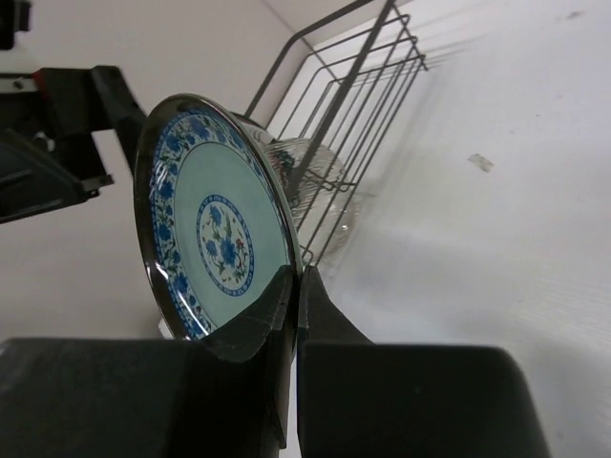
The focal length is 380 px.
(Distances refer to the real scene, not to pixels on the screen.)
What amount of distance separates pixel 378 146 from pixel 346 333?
0.430m

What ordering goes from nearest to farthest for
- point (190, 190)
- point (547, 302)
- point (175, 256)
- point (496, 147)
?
point (190, 190) → point (175, 256) → point (547, 302) → point (496, 147)

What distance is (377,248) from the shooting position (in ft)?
1.315

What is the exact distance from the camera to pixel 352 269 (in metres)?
0.412

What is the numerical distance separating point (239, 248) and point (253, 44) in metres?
0.728

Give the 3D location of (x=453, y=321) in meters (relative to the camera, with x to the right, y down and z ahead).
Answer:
(0.112, 0.076, 0.298)

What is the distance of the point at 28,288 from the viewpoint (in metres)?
0.636

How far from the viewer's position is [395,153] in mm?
453

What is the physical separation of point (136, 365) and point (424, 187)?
1.269 ft

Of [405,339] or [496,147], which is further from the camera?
[496,147]

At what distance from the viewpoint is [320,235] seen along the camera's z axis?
0.449 metres

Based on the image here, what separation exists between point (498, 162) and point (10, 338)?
783mm

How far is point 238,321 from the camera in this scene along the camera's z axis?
0.089m

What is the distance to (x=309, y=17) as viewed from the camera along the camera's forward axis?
76.2cm

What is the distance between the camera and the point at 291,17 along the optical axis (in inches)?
31.03

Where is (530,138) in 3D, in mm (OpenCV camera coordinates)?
(190, -77, 326)

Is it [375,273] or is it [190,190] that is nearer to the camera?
[190,190]
